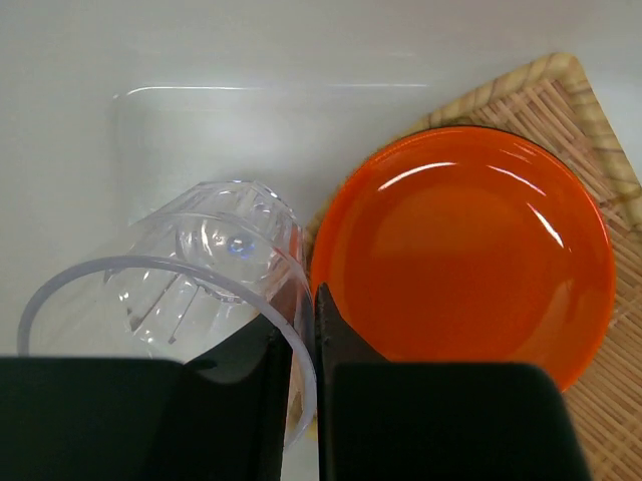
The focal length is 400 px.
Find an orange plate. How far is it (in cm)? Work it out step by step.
Location: (462, 250)
Edges: (321, 223), (615, 275)
Span in pixels = sqrt((615 - 321)^2 + (275 - 223)^2) = 299 px
True span: about 16.1 cm
Distance = focal length * true span / span in pixels = 400 * 16.1 / 299 = 21.5 cm
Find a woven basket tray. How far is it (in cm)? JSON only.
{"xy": [563, 100], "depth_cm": 19.3}
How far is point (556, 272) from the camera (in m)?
0.217
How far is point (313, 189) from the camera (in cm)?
22.0
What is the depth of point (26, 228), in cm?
20.1
